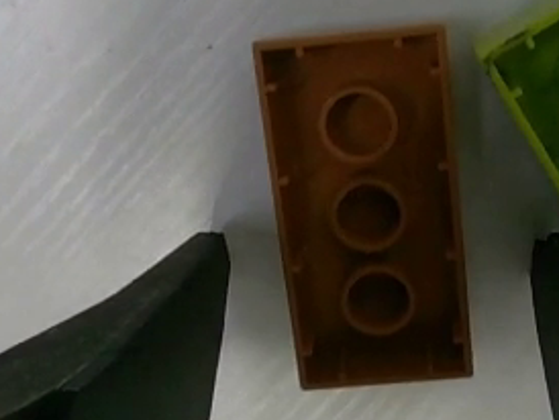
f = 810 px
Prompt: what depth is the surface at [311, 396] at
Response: 162 mm.

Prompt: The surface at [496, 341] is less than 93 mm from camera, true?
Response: No.

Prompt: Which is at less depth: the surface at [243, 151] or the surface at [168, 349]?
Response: The surface at [168, 349].

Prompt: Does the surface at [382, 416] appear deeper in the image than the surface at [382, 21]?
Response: Yes.

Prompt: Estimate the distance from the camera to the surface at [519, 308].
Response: 149 mm.

